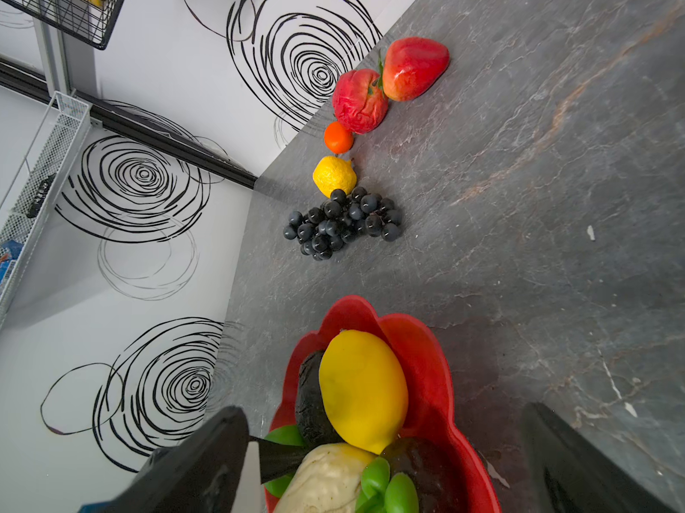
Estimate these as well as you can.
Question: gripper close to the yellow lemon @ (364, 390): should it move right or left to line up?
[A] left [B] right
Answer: A

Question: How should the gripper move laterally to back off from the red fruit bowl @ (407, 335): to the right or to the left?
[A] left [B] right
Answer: A

